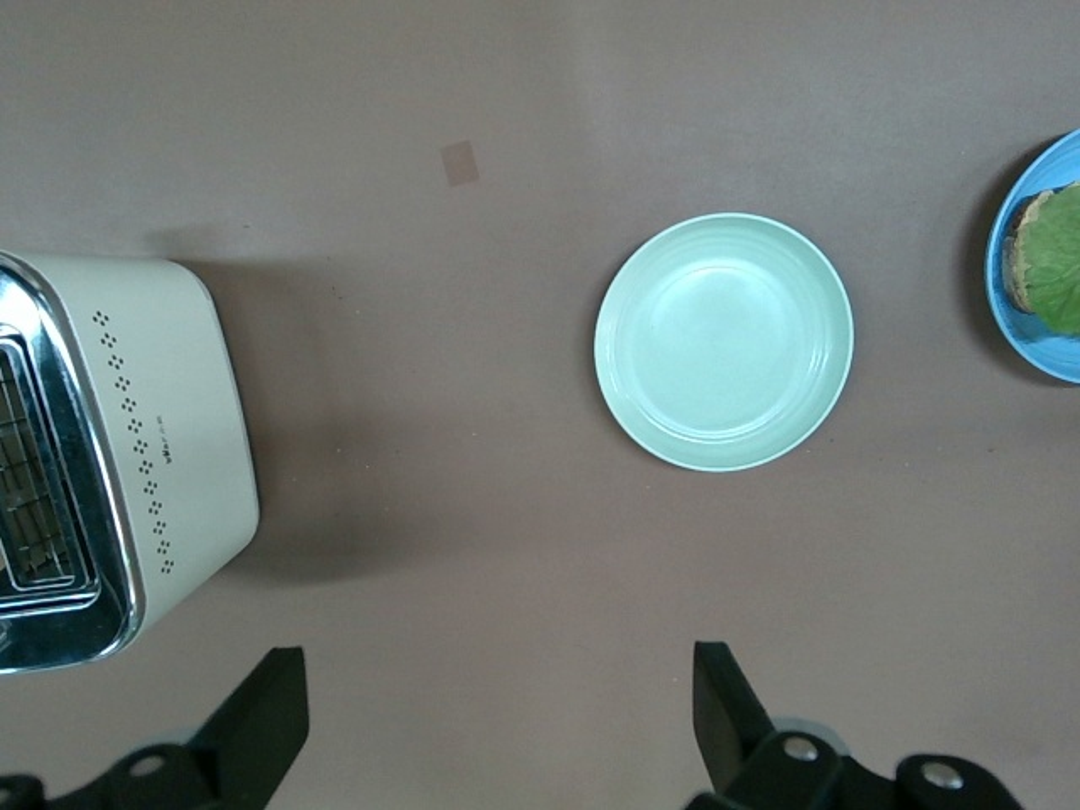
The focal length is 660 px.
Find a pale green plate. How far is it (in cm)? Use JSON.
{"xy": [724, 341], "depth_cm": 52.0}
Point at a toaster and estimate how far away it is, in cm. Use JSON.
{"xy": [152, 458], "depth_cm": 40.9}
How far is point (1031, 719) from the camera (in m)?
0.585
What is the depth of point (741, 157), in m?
0.500
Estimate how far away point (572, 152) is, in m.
0.501
